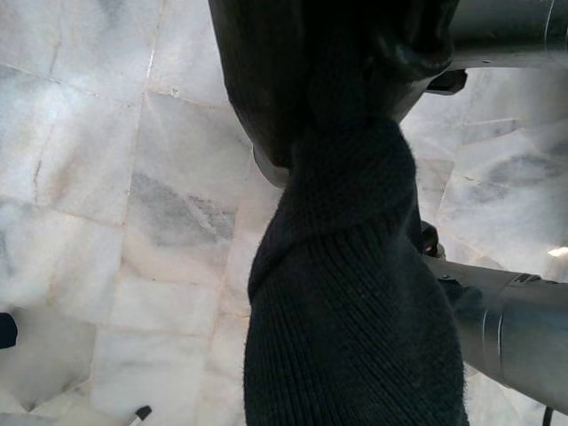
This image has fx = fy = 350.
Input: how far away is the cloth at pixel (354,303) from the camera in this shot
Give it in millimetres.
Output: 56 mm
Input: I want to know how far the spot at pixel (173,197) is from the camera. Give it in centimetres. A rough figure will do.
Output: 77 cm
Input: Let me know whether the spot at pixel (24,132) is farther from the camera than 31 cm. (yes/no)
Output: yes
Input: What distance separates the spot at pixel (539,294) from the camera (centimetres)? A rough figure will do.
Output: 27 cm
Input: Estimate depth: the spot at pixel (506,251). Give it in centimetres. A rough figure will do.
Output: 84 cm
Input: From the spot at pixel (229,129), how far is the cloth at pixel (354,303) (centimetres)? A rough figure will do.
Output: 72 cm
